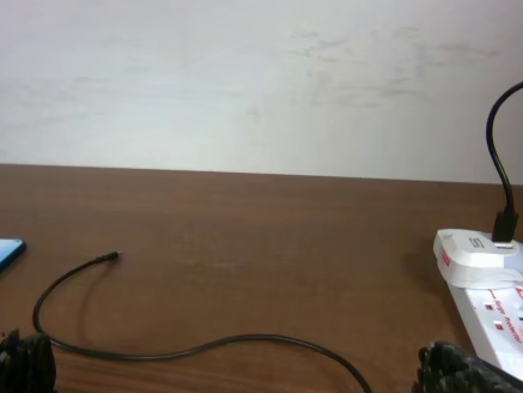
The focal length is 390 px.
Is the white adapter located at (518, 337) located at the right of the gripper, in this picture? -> Yes.
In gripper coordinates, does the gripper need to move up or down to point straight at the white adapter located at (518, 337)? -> Down.
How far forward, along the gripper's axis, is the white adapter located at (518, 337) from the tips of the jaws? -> ~15.2 centimeters.
